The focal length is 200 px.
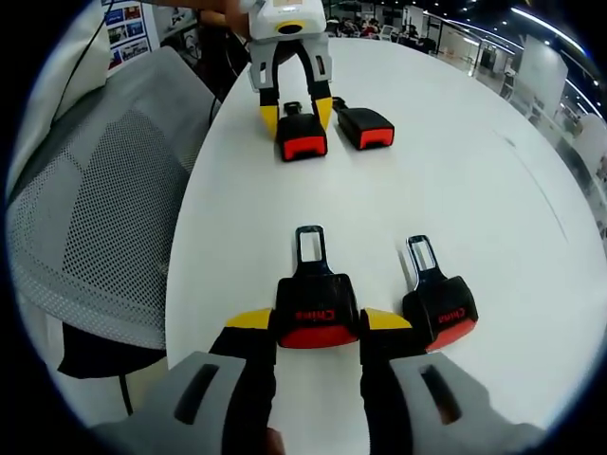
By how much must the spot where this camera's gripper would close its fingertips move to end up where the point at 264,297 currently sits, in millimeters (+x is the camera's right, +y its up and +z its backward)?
(-38, 10, -14)

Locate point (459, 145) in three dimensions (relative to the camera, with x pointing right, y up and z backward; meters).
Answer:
(0.248, 0.134, -0.245)

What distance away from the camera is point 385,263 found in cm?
14.9

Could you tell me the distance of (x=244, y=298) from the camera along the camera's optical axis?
139mm

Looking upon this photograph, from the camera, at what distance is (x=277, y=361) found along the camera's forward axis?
11.3cm

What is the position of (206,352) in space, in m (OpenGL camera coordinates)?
(-0.077, -0.094, -0.114)

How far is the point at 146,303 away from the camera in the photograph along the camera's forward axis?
12.9cm

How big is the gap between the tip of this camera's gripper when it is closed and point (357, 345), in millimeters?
35

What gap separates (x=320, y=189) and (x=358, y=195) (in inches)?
1.46

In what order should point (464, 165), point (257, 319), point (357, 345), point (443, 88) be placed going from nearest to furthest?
1. point (257, 319)
2. point (357, 345)
3. point (464, 165)
4. point (443, 88)

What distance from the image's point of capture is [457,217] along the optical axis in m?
0.170

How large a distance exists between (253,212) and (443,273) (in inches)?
7.01

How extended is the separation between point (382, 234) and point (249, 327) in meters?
0.127

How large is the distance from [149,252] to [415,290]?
245mm

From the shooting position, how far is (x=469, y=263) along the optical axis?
142 mm

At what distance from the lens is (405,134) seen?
251 mm

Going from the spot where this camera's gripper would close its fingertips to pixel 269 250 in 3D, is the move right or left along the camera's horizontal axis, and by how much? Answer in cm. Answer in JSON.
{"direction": "left", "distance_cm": 3.6}

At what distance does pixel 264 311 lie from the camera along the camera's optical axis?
0.343 ft

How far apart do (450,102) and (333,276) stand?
52.4cm

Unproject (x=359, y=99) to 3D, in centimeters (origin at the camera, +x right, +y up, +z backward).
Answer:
(9.3, 23.6, -31.2)

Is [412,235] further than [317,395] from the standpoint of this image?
Yes

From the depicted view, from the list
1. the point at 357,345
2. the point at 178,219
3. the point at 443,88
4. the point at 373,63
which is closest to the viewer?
the point at 357,345

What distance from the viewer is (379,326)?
0.087 m

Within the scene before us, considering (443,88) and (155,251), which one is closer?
(155,251)

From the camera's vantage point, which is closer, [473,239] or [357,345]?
[357,345]

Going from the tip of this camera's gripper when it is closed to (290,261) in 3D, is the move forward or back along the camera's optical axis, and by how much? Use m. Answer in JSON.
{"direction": "forward", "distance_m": 0.029}

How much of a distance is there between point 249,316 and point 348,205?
12.8 cm
